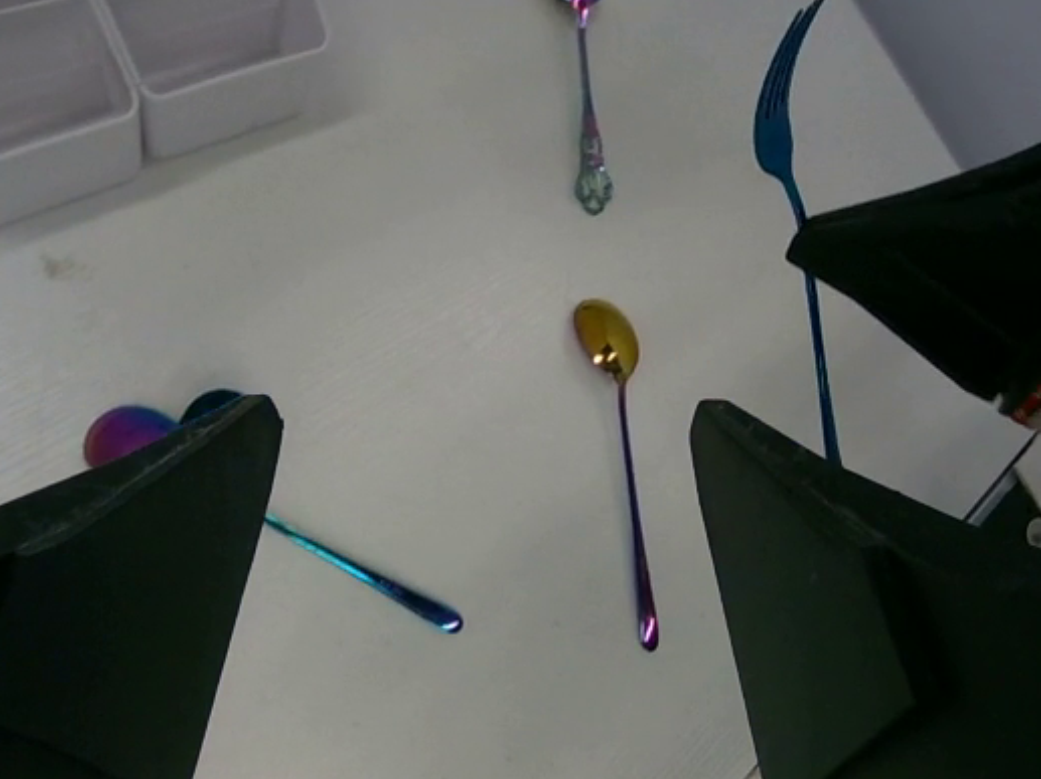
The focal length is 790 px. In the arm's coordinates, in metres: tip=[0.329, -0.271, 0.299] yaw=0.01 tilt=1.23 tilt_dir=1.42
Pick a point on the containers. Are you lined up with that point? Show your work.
Containers: pixel (81, 31)
Spot straight below the gripper: (283, 512)
Offset right in the image ≈ -0.114 m
Offset up in the image ≈ 0.195 m
Image right, in the arm's axes = (cos(yaw), sin(yaw)) = (cos(0.01), sin(0.01)) = (1.000, 0.010)
Image up, in the arm's axes = (-sin(yaw), cos(yaw)) = (-0.010, 1.000)
Move = offset right * image right + offset up * image up = -0.114 * (1.000, 0.010) + 0.195 * (-0.010, 1.000) = (-0.116, 0.194) m
New position = tip + move = (0.329, -0.271) + (-0.116, 0.194) = (0.213, -0.077) m
Length of the move = sqrt((-0.116)^2 + 0.194^2) = 0.226 m
Lined up (within 0.02 m)? 0.226 >= 0.02, so no
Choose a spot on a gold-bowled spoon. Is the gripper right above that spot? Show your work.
Gold-bowled spoon: pixel (607, 339)
Spot straight below the gripper: (283, 512)
Offset right in the image ≈ 0.174 m
Offset up in the image ≈ 0.105 m
Image right, in the arm's axes = (cos(yaw), sin(yaw)) = (cos(0.01), sin(0.01)) = (1.000, 0.010)
Image up, in the arm's axes = (-sin(yaw), cos(yaw)) = (-0.010, 1.000)
Move = offset right * image right + offset up * image up = 0.174 * (1.000, 0.010) + 0.105 * (-0.010, 1.000) = (0.173, 0.107) m
New position = tip + move = (0.329, -0.271) + (0.173, 0.107) = (0.502, -0.164) m
Length of the move = sqrt(0.173^2 + 0.107^2) = 0.203 m
Lined up (within 0.02 m)? 0.203 >= 0.02, so no
